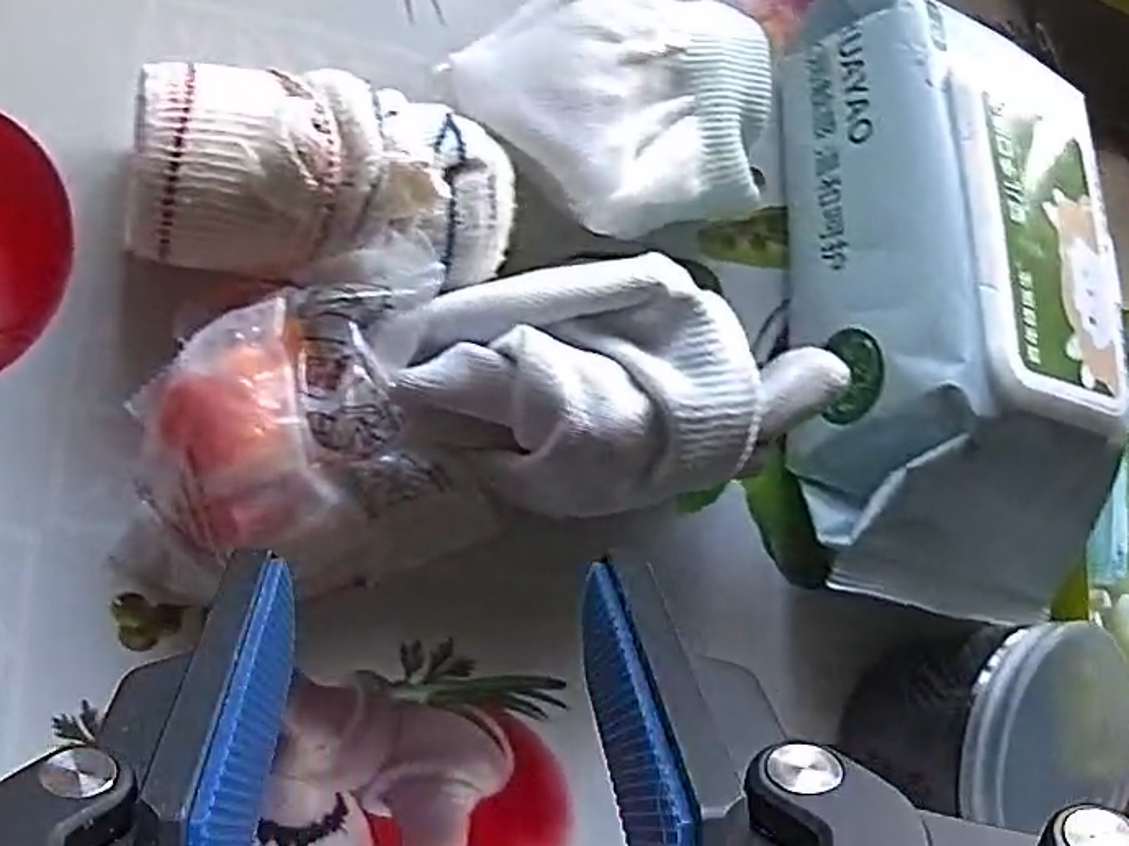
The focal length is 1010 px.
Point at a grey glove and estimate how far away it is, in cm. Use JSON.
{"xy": [584, 390], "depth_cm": 18.3}
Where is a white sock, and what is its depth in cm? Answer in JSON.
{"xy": [634, 112], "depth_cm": 22.0}
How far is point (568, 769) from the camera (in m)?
0.21
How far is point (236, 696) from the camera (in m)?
0.09
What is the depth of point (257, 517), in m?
0.18
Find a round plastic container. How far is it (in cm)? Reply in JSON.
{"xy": [1010, 725], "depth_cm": 18.9}
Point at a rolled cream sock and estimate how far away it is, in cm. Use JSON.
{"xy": [274, 185], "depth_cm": 18.4}
